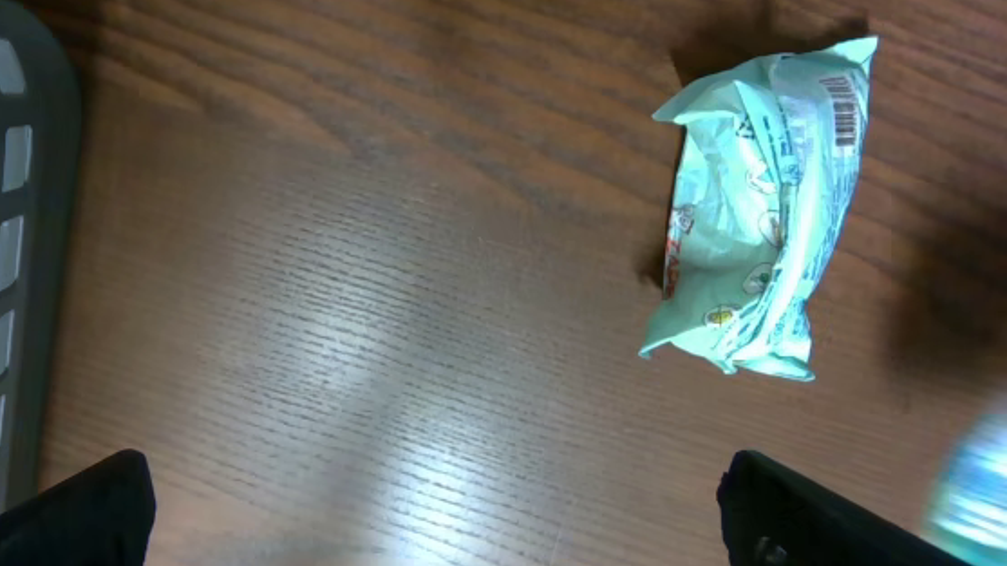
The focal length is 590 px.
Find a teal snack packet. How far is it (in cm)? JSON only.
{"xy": [749, 205], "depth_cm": 19.6}
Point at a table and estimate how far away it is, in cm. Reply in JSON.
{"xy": [357, 313], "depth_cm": 25.4}
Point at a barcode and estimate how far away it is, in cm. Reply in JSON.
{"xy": [843, 111], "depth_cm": 19.0}
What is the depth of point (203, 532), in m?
0.294
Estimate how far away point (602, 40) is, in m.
0.215
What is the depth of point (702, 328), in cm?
20.6
